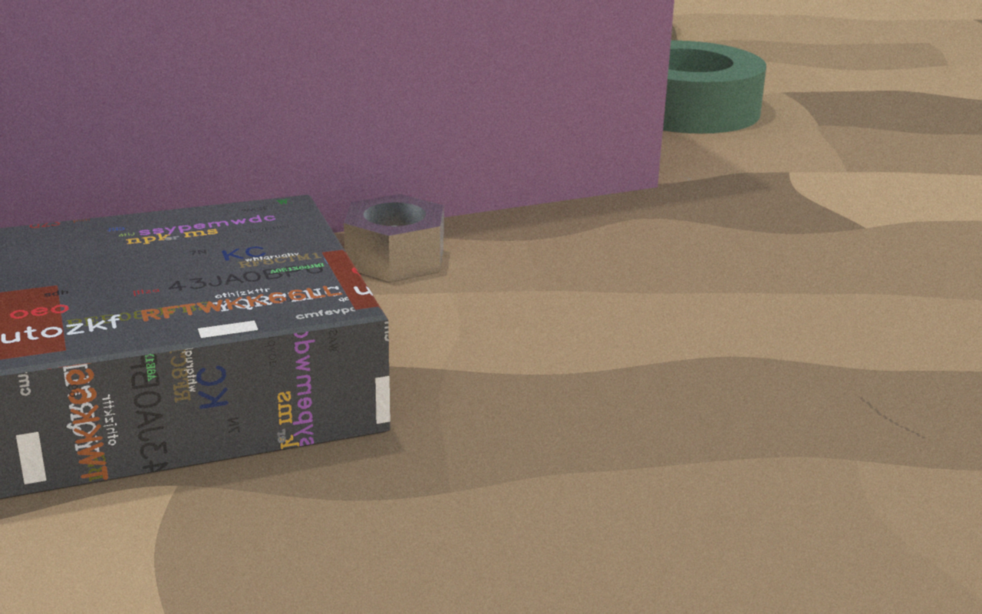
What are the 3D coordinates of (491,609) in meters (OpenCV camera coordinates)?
(0.000, 0.052, 0.215)

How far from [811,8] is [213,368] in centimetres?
46.5

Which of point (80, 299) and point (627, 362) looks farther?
point (627, 362)

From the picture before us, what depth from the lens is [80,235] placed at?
283 millimetres

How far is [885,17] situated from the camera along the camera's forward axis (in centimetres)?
60.9

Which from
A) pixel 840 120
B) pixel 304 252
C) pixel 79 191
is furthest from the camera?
pixel 840 120

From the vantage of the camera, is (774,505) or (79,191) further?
(79,191)

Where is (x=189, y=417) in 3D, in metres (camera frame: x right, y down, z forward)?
(-0.060, 0.022, 0.245)

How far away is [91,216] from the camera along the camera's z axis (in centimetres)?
32.8

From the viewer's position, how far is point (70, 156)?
319 mm

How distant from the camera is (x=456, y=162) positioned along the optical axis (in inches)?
14.32

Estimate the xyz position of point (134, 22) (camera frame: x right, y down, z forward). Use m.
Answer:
(-0.089, -0.071, 0.311)

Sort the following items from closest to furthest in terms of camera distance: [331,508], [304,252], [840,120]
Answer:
[331,508] < [304,252] < [840,120]

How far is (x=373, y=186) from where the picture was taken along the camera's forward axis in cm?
35.6

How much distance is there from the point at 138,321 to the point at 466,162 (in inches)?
5.58

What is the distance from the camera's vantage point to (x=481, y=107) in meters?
0.359

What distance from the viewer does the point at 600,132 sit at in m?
0.379

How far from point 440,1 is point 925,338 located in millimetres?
156

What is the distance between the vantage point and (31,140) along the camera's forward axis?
1.028ft

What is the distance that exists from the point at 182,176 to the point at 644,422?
0.145m

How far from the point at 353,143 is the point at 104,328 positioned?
0.399 feet

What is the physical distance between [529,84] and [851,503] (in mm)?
167

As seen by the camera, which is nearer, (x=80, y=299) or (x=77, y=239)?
(x=80, y=299)
